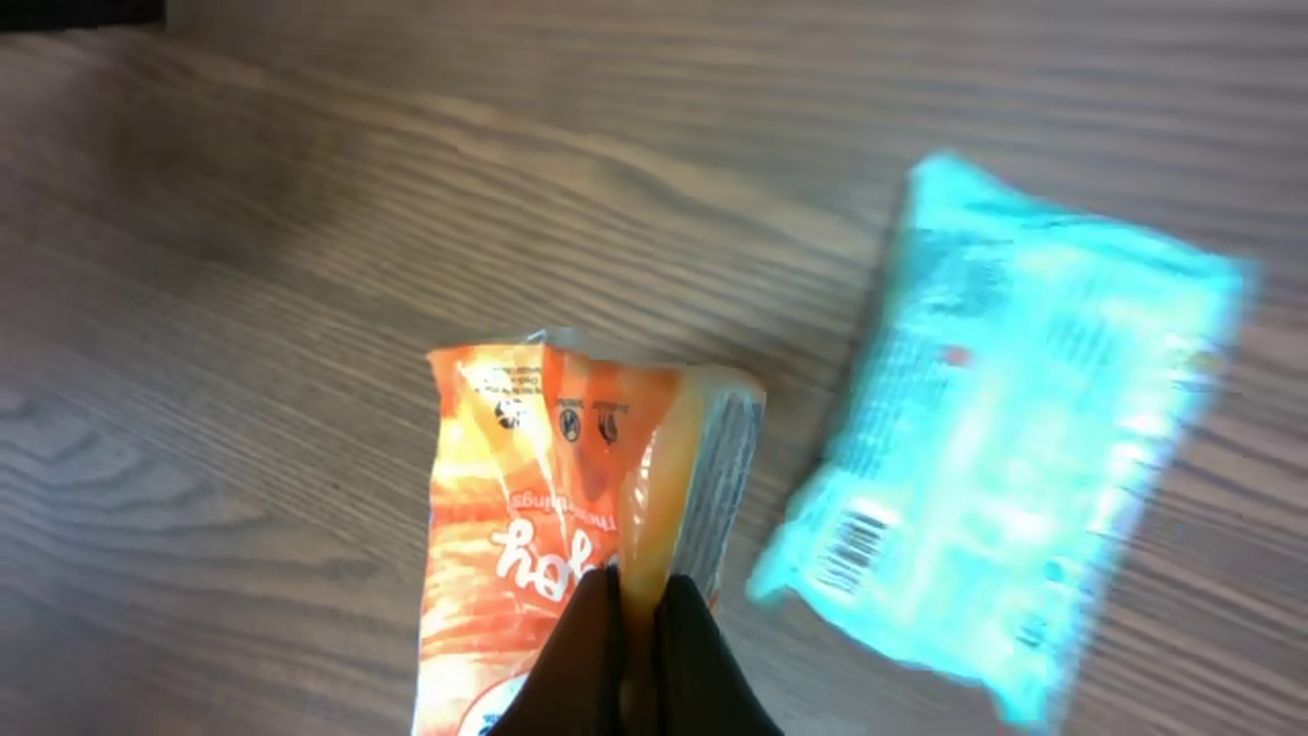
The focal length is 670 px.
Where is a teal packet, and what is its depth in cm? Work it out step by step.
Position in the image: (1037, 371)
Opposite edges: (910, 662), (1089, 214)
Apparent size = √((1089 − 910)² + (662 − 214)²) = 482 px
Actual size ≈ 12.5 cm
Distance = focal length × actual size / apparent size = 670 × 12.5 / 482 = 17.4 cm
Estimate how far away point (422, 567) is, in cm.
23.3
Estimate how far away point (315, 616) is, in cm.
24.5
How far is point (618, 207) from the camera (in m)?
0.21
